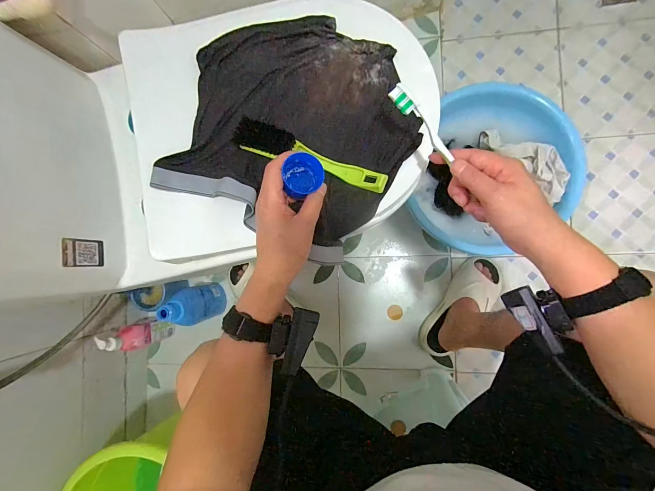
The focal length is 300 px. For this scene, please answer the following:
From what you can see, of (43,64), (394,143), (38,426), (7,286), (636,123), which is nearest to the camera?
(394,143)

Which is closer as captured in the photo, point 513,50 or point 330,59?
point 330,59

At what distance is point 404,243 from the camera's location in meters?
0.81

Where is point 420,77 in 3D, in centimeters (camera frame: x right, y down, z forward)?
(12.4, -22.6, 40.0)

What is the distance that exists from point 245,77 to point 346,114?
150 mm

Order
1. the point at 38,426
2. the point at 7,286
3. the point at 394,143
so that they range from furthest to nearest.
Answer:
the point at 38,426, the point at 7,286, the point at 394,143

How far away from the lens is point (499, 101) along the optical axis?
67.2 centimetres

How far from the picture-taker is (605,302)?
0.894 feet

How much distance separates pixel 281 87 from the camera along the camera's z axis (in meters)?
0.41

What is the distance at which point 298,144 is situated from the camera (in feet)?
1.30

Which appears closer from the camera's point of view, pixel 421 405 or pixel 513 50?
pixel 421 405

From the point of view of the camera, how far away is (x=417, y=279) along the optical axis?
807mm

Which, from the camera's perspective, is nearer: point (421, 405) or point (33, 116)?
point (33, 116)

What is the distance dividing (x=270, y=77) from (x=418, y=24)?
24.18 inches

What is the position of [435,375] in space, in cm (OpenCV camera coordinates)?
(28.0, 33.4, 77.4)

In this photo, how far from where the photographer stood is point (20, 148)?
445 mm

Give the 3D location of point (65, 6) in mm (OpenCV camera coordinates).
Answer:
(-365, -334, 417)

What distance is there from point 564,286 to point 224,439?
1.181ft

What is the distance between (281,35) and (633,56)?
2.976 ft

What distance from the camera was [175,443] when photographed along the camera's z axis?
28.9 cm

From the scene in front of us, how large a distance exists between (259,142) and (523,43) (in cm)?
80.7

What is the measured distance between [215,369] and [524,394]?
0.43 m

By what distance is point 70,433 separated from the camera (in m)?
0.68
